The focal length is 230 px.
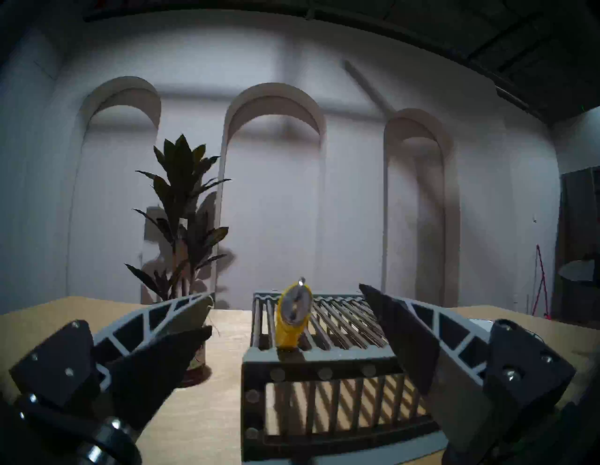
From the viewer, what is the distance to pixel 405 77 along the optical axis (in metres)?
1.943

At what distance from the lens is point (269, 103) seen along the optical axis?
1913mm

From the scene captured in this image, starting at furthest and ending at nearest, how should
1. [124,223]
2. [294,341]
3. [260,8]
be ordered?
[260,8] > [124,223] > [294,341]

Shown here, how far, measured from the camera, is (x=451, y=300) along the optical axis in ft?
6.354

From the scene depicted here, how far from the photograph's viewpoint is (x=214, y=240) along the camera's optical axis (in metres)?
1.542

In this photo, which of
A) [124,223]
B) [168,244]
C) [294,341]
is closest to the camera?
[294,341]

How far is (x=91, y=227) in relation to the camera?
161.2cm

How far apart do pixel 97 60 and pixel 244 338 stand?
2.637 meters

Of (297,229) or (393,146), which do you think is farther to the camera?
(393,146)

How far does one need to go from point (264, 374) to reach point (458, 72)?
3215mm

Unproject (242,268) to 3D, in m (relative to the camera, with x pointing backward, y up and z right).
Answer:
(-1.807, -0.304, -0.419)

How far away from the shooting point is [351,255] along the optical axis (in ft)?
5.723

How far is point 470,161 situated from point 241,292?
2420mm

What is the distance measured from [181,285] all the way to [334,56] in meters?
2.232

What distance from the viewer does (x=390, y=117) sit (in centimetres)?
188.1

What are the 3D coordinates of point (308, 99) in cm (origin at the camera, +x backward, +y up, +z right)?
(-182.0, 108.6, 11.0)

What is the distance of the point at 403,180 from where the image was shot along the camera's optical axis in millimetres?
2072

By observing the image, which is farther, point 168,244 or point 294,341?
point 168,244

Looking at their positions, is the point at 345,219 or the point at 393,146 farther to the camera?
the point at 393,146

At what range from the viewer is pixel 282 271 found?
6.058 ft

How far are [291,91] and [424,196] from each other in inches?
60.75

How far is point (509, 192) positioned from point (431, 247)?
1.117 meters

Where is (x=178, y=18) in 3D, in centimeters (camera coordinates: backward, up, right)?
(-165.1, 193.0, -105.8)
